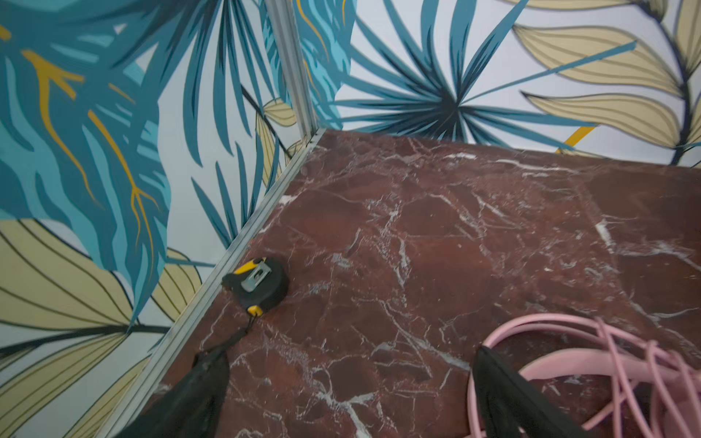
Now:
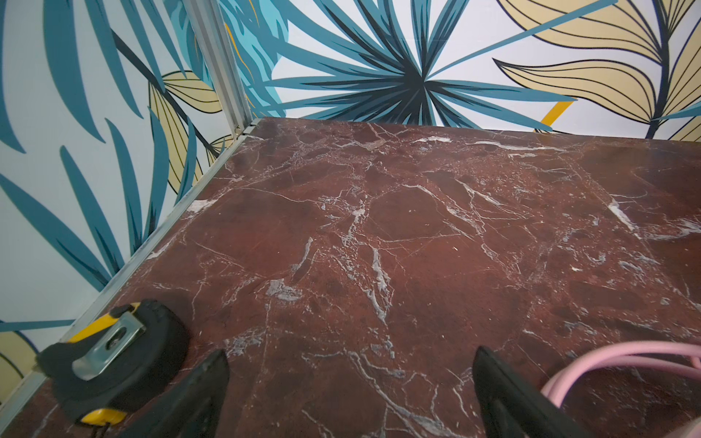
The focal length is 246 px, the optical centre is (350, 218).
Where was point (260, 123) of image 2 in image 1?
[324, 135]
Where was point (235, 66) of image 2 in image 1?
[308, 89]
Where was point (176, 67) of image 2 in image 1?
[271, 97]
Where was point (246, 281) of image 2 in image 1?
[318, 252]
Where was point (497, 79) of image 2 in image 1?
[523, 106]
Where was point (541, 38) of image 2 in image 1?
[564, 75]
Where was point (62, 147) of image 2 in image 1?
[216, 161]
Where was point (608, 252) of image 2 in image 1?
[580, 260]
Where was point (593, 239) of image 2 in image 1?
[571, 249]
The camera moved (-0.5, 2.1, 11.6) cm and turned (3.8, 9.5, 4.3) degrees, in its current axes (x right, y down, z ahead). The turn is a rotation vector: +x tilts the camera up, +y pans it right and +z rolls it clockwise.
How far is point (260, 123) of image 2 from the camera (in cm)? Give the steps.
Match in image 1: (324, 135)
Lens distortion: small
Corrected for the turn = (324, 135) rotated by (-3.8, -9.5, -4.3) degrees = (277, 154)
Shift in y = 154 - 123 = 31 px
Pixels from centre = 154 - 218 = -64 px
Depth = (focal length × move down - pixels from centre × move ahead) / shift = (246 × 2.1 - (-64) × 11.6) / 31 = (516.6 - (-742.4)) / 31 = 1259 / 31 = 40.6 cm
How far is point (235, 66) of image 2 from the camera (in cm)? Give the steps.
Match in image 1: (308, 89)
Lens distortion: small, but non-square pixels can throw off triangulation
Depth by eye ≈ 40.3 cm
